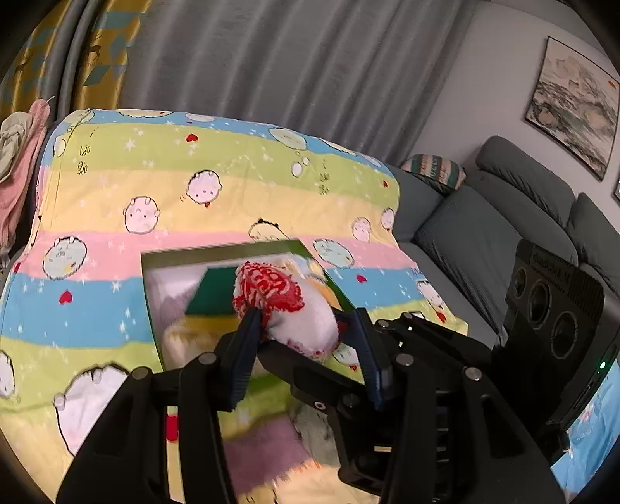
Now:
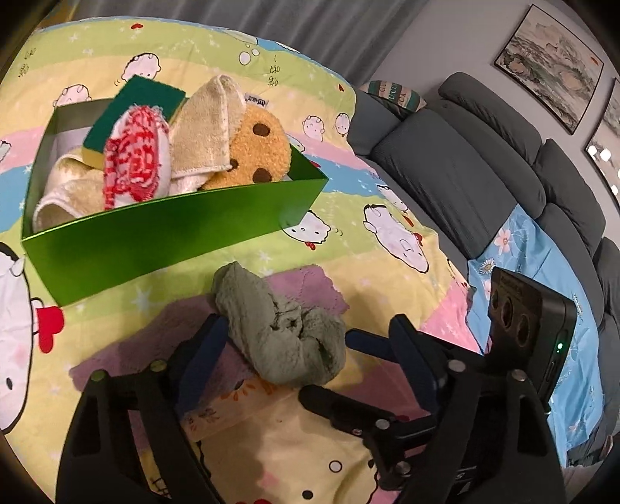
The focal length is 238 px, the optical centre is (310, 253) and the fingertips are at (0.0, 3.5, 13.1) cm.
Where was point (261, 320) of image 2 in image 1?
[320, 436]
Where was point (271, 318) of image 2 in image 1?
[324, 434]
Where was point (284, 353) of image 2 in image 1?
[330, 450]
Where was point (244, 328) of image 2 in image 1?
[310, 442]
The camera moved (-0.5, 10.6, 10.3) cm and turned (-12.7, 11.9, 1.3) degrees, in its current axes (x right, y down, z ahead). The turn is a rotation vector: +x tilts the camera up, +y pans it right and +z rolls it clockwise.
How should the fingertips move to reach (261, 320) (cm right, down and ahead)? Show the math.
Same point in image 1: (320, 436)
Lens distortion: too large to triangulate
Estimated depth ≈ 12.0 cm
Right of the camera ≈ -2.6 cm
Down from the camera ≈ 3.5 cm
Offset = (right, down, depth) - fingertips = (-2.6, 3.5, 12.0) - (0.0, 3.5, 13.1) = (-2.6, 0.0, -1.1) cm
Would the fingertips close on that exact spot? maybe
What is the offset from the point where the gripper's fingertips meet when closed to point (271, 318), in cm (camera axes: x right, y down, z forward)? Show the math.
Same point in image 1: (324, 434)
Lens distortion: too large to triangulate
Estimated depth ≈ 12.7 cm
Right of the camera ≈ -2.2 cm
Down from the camera ≈ 3.6 cm
Offset = (right, down, depth) - fingertips = (-2.2, 3.6, 12.7) - (0.0, 3.5, 13.1) = (-2.2, 0.1, -0.4) cm
Would the fingertips close on that exact spot? maybe
